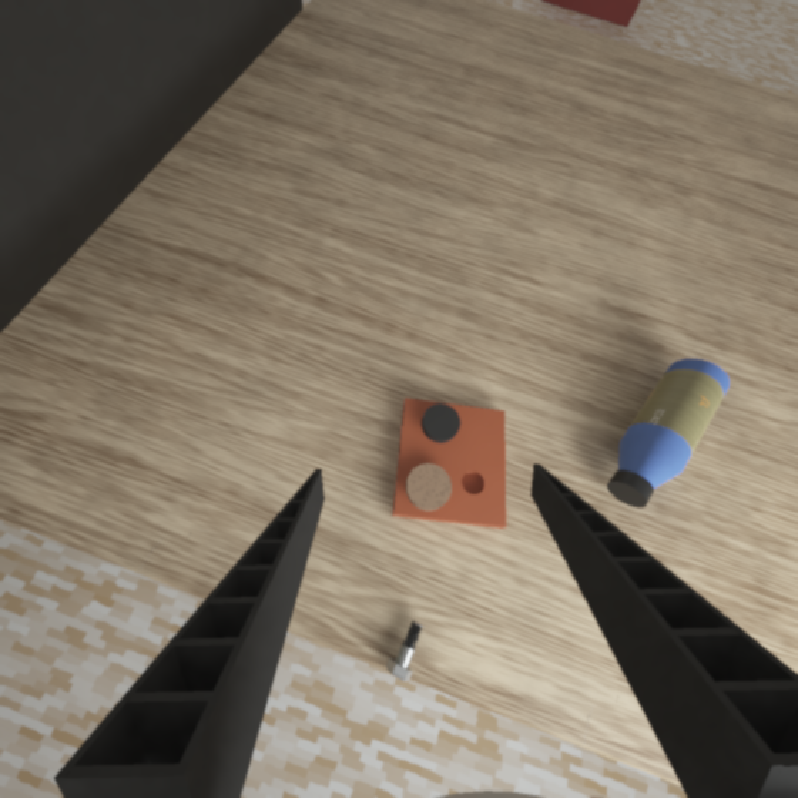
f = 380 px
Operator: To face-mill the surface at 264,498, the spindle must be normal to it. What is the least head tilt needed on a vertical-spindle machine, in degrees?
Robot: About 0°
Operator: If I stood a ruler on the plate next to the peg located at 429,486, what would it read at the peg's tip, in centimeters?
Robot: About 0.8 cm
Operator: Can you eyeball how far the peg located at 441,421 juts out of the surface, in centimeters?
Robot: About 1.0 cm
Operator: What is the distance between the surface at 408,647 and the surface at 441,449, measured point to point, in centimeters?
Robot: About 14.2 cm
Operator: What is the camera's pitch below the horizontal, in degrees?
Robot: About 67°
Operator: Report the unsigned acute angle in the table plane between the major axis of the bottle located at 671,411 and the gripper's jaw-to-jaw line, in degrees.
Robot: About 47°
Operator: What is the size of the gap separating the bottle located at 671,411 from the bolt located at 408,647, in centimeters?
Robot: About 18.3 cm
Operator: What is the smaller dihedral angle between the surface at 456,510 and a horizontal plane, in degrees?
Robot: About 0°
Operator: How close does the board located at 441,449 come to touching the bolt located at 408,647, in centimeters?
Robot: About 7.0 cm
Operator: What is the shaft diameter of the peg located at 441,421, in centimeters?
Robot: About 3.2 cm
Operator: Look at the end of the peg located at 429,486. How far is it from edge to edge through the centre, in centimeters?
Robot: About 3.6 cm
